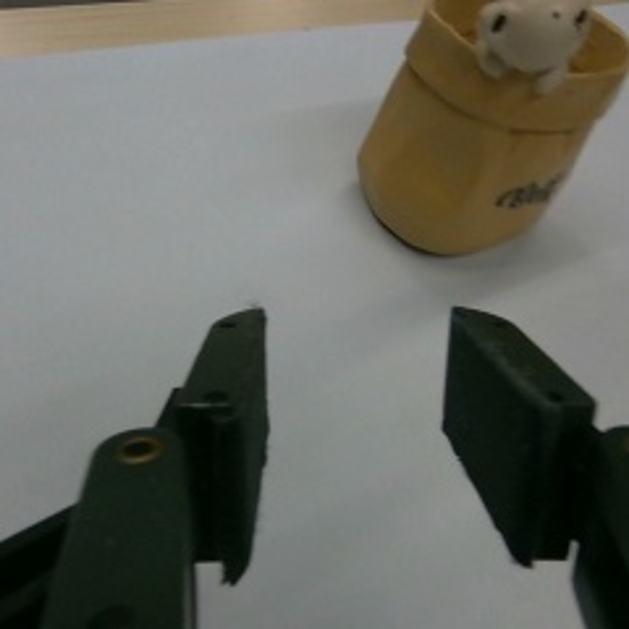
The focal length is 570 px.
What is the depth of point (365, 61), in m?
0.340
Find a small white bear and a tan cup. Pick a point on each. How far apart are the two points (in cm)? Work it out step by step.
Small white bear: at (533, 32), depth ≈ 16.4 cm
Tan cup: at (473, 148), depth ≈ 20.2 cm
Offset in the image plane ≈ 2.4 cm
Depth offset = 20.2 - 16.4 = 3.8 cm
Total distance = √(offset in the image plane² + depth offset²) = √(2.4² + 3.8²) = 4.5 cm
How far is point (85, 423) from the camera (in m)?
0.165
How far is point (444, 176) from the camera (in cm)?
21.3
